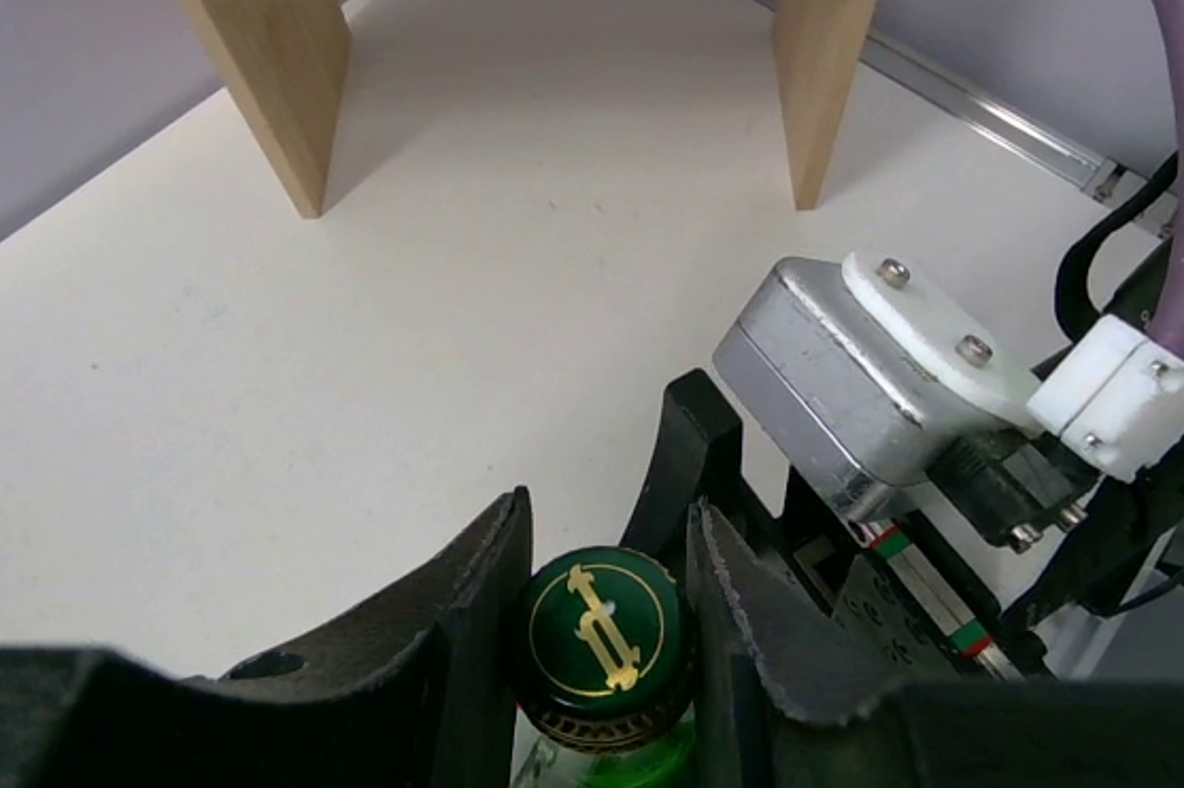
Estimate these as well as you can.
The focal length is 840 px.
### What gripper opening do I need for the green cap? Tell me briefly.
Close to 2.5 cm.

